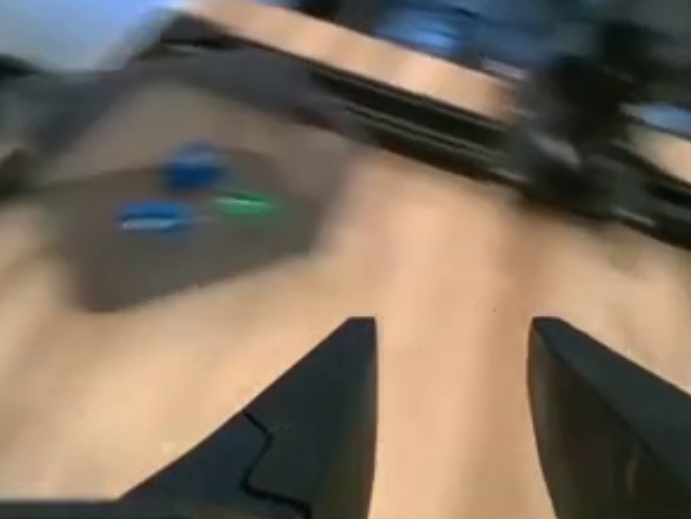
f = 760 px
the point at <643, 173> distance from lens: 609 mm
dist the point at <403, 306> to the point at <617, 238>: 211 mm
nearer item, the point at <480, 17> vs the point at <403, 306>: The point at <403, 306>
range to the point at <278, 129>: 563 mm
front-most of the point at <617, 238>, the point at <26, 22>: The point at <617, 238>
